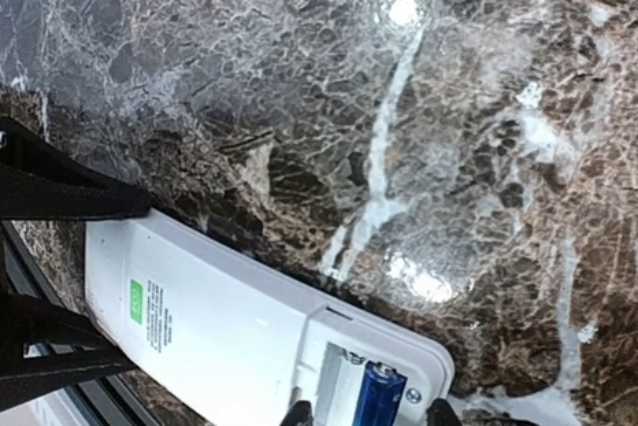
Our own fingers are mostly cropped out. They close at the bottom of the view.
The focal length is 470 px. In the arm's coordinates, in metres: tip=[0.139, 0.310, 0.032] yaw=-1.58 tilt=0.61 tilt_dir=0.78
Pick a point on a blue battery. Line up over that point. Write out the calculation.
Blue battery: at (382, 389)
Spot straight below the gripper: (388, 401)
Offset right in the image ≈ -0.001 m
Offset up in the image ≈ 0.002 m
Image right, in the arm's axes = (cos(yaw), sin(yaw)) = (cos(-1.58), sin(-1.58)) = (-0.009, -1.000)
Image up, in the arm's axes = (-sin(yaw), cos(yaw)) = (1.000, -0.009)
Move = offset right * image right + offset up * image up = -0.001 * (-0.009, -1.000) + 0.002 * (1.000, -0.009) = (0.002, 0.001) m
Goal = tip + move = (0.139, 0.310) + (0.002, 0.001) = (0.141, 0.311) m
Distance to move = sqrt(0.002^2 + 0.001^2) = 0.002 m
Lined up before moving (within 0.02 m)? 0.002 < 0.02, so yes
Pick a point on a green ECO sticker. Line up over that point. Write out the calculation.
Green ECO sticker: at (136, 286)
Spot straight below the gripper: (388, 401)
Offset right in the image ≈ -0.088 m
Offset up in the image ≈ 0.016 m
Image right, in the arm's axes = (cos(yaw), sin(yaw)) = (cos(-1.58), sin(-1.58)) = (-0.009, -1.000)
Image up, in the arm's axes = (-sin(yaw), cos(yaw)) = (1.000, -0.009)
Move = offset right * image right + offset up * image up = -0.088 * (-0.009, -1.000) + 0.016 * (1.000, -0.009) = (0.017, 0.088) m
Goal = tip + move = (0.139, 0.310) + (0.017, 0.088) = (0.156, 0.398) m
Distance to move = sqrt(0.017^2 + 0.088^2) = 0.090 m
Lined up before moving (within 0.02 m)? 0.090 >= 0.02, so no
